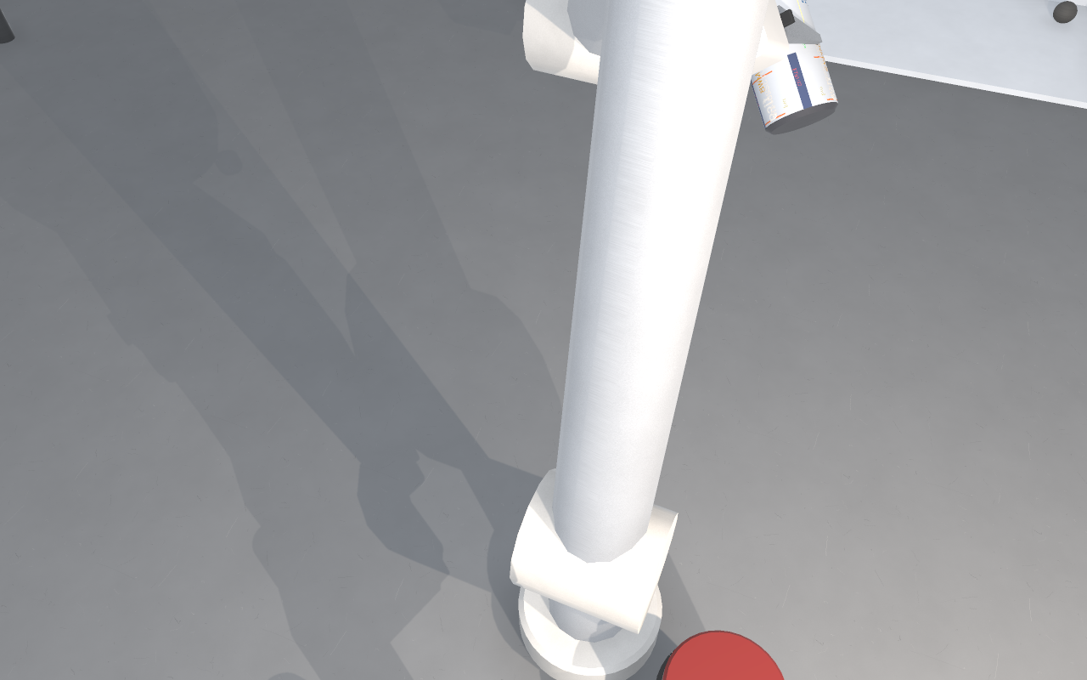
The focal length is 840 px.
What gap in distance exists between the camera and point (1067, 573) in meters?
0.678

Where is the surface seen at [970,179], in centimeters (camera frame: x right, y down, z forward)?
(51.3, -19.3, 100.8)

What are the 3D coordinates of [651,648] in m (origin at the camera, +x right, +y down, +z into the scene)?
(0.080, 0.229, 0.621)

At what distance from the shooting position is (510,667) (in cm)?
63.0

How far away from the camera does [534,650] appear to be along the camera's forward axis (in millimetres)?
612

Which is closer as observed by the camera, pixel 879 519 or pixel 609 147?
pixel 609 147

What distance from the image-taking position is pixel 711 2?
0.988 feet

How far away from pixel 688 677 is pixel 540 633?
135mm

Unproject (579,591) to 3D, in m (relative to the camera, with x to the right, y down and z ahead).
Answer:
(0.023, 0.159, 0.530)

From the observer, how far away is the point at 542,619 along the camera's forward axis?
618 millimetres

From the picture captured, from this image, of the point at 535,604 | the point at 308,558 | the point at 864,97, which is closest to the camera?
the point at 535,604

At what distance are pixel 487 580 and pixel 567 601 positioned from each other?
149 millimetres

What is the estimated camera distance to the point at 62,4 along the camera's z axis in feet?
4.251

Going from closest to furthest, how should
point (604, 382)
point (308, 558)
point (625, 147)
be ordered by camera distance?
1. point (625, 147)
2. point (604, 382)
3. point (308, 558)

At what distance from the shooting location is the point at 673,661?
517mm

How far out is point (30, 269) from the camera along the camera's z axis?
0.913 meters

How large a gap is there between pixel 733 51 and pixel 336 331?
2.009ft

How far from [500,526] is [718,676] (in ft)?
0.809

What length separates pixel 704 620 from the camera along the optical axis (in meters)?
0.653

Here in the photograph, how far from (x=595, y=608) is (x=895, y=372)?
17.32 inches

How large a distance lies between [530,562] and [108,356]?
0.531m

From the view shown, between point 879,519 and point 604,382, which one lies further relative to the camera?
point 879,519
